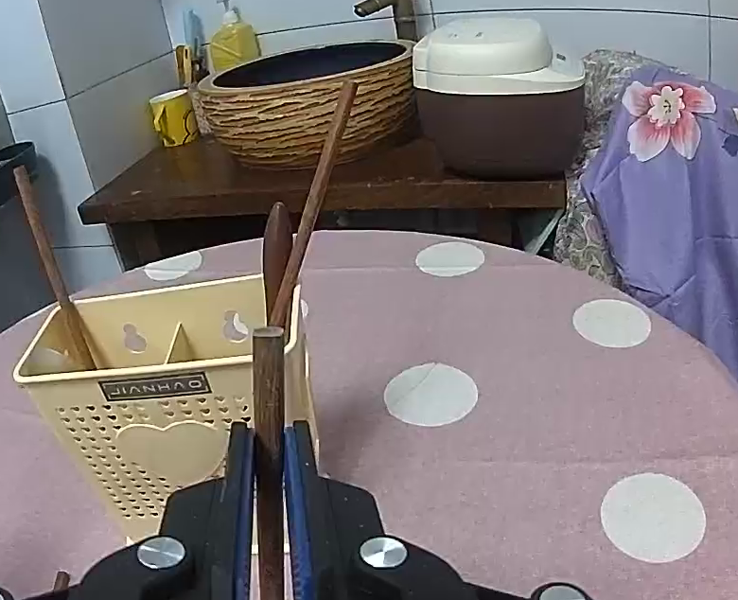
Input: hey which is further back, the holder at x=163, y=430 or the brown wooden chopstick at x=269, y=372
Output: the holder
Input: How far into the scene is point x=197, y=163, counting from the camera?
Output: 100.3 cm
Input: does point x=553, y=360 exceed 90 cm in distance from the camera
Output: nope
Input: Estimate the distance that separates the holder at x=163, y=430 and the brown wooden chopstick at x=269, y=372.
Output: 16.7 cm
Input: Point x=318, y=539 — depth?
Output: 8.2 cm
